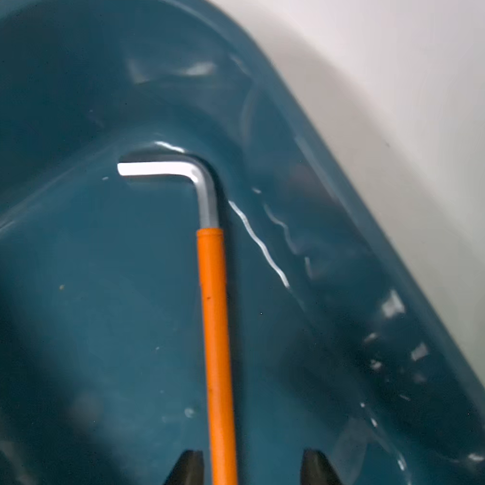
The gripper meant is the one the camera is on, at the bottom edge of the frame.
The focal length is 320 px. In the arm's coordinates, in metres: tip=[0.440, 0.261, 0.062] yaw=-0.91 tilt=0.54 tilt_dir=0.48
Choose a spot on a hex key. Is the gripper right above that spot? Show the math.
Hex key: pixel (215, 346)
Where the gripper would land: (234, 419)
Offset right in the image ≈ -0.008 m
Offset up in the image ≈ 0.029 m
Image right, in the arm's axes = (cos(yaw), sin(yaw)) = (cos(-0.91), sin(-0.91)) = (0.614, -0.790)
Image up, in the arm's axes = (-sin(yaw), cos(yaw)) = (0.790, 0.614)
Move = offset right × image right + offset up × image up = -0.008 × (0.614, -0.790) + 0.029 × (0.790, 0.614) = (0.018, 0.024) m
New position = tip + move = (0.440, 0.261) + (0.018, 0.024) = (0.458, 0.285) m
Distance to move = √(0.018² + 0.024²) = 0.030 m
Lined up (within 0.02 m)? 0.030 ≥ 0.02, so no
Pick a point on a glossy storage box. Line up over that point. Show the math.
Glossy storage box: pixel (80, 321)
Where the gripper would land: (234, 419)
Offset right in the image ≈ -0.067 m
Offset up in the image ≈ 0.038 m
Image right, in the arm's axes = (cos(yaw), sin(yaw)) = (cos(-0.91), sin(-0.91)) = (0.614, -0.790)
Image up, in the arm's axes = (-sin(yaw), cos(yaw)) = (0.790, 0.614)
Move = offset right × image right + offset up × image up = -0.067 × (0.614, -0.790) + 0.038 × (0.790, 0.614) = (-0.011, 0.076) m
New position = tip + move = (0.440, 0.261) + (-0.011, 0.076) = (0.429, 0.337) m
Distance to move = √((-0.011)² + 0.076²) = 0.077 m
Already lined up (within 0.02 m)? 0.077 ≥ 0.02, so no
